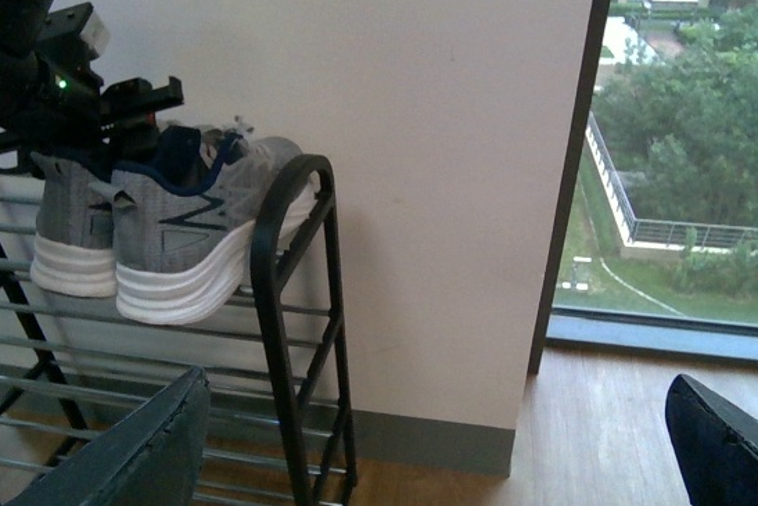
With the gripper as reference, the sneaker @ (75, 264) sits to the left.
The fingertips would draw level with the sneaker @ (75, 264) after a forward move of 27.2 cm.
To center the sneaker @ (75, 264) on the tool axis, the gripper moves 24.3 cm left and 13.2 cm down.
